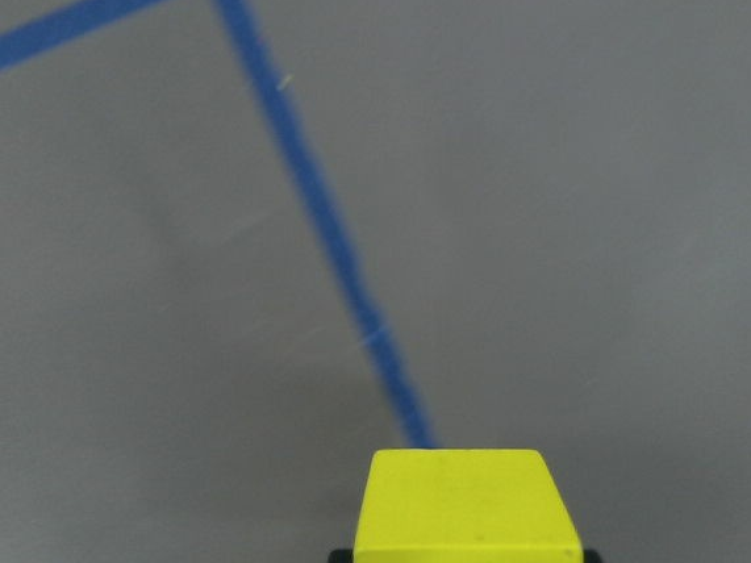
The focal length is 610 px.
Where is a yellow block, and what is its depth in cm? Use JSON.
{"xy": [437, 504], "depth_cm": 14.4}
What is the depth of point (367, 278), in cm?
21.9
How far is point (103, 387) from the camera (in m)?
0.21
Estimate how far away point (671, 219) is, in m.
0.23
